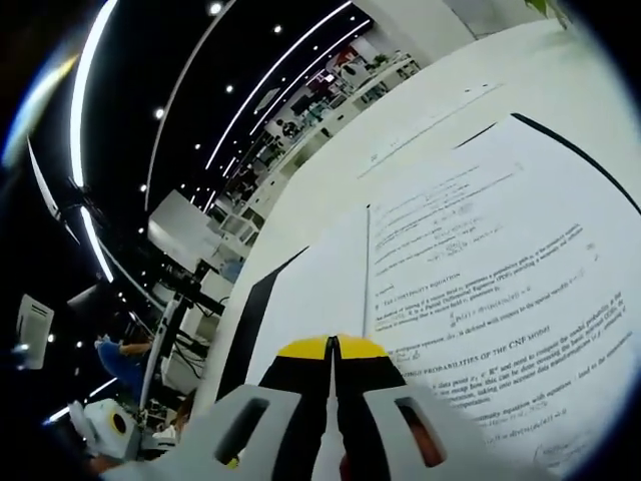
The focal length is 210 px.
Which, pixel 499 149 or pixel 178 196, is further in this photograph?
pixel 178 196

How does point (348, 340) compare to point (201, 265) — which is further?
point (201, 265)

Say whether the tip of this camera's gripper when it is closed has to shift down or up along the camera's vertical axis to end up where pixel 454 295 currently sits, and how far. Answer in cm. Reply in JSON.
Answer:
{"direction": "up", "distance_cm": 3.6}

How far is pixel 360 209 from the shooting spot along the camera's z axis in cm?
23.3

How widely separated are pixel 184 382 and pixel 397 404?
1.774 metres

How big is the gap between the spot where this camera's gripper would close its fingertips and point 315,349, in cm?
4.1

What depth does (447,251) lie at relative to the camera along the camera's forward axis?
0.113 meters

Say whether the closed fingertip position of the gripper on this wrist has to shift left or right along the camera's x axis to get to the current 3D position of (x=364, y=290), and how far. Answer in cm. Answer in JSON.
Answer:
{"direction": "right", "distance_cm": 2.2}

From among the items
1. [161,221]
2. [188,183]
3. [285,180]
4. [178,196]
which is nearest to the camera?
[285,180]

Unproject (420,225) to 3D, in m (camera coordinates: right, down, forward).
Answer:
(0.067, -0.014, 0.144)

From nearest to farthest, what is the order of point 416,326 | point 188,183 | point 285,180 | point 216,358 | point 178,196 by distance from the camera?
point 416,326, point 216,358, point 285,180, point 178,196, point 188,183

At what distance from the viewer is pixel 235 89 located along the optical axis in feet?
11.028

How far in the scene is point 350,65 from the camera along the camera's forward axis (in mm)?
3044

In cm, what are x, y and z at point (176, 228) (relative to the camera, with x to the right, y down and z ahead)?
(-317.2, -34.0, 358.9)

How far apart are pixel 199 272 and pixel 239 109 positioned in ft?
12.835

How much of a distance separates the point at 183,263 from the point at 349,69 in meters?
5.289

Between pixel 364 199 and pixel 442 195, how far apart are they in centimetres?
12.3

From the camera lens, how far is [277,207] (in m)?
0.727

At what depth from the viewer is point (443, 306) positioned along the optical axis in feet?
0.312

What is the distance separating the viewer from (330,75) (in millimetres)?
3651

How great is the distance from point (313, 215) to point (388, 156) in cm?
16.0

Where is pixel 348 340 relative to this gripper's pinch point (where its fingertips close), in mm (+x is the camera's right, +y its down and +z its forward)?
(6, -13, -24)

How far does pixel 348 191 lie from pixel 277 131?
561.6 centimetres

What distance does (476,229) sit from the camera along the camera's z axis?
10.3cm

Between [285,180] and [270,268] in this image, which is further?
[285,180]

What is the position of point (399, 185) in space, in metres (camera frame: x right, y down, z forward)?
(0.071, -0.060, 0.200)

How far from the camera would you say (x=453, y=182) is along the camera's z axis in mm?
139
